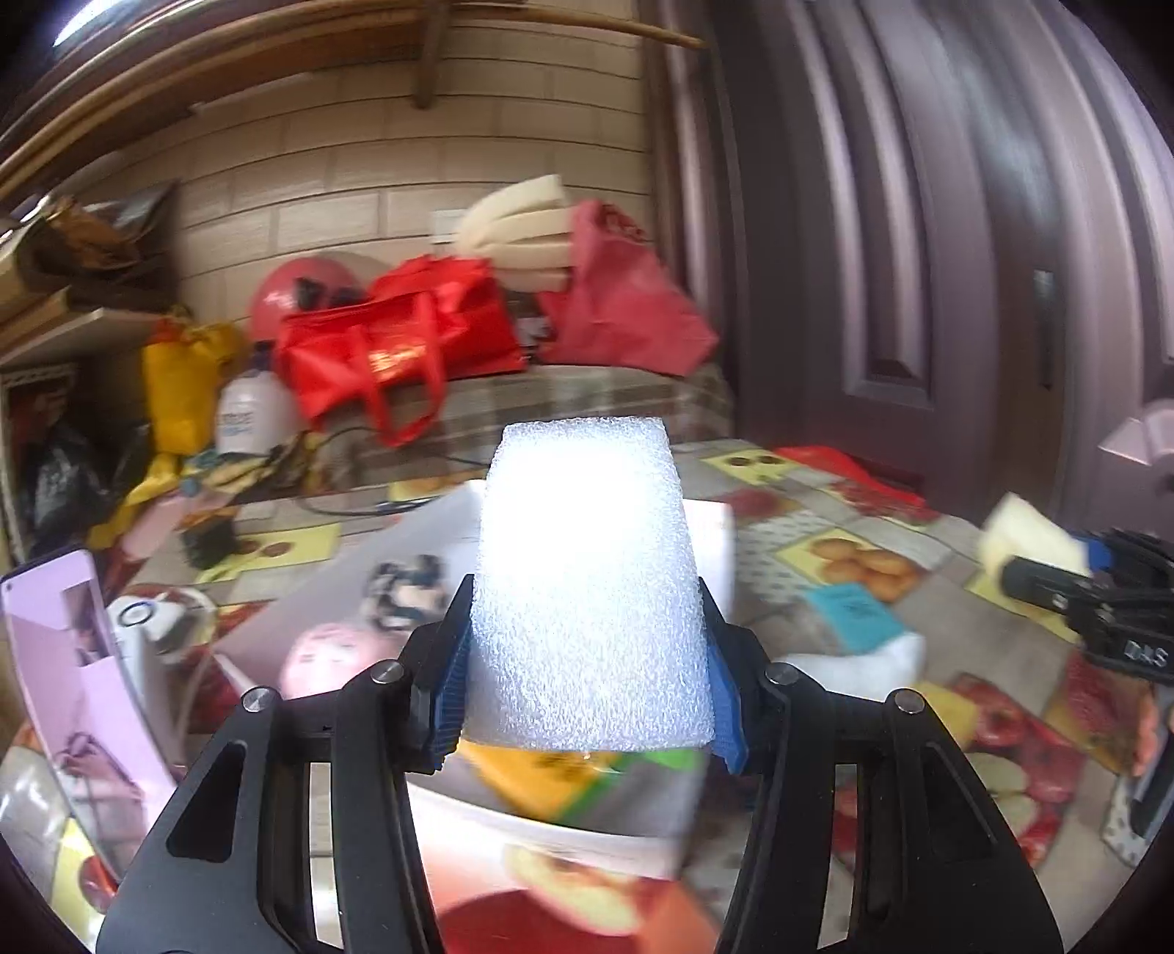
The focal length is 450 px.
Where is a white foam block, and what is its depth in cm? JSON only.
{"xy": [588, 641], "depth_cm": 9.2}
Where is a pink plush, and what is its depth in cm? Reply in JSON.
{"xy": [328, 654], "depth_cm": 18.7}
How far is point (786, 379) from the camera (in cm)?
87.1
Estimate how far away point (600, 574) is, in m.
0.10
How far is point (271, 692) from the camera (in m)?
0.07
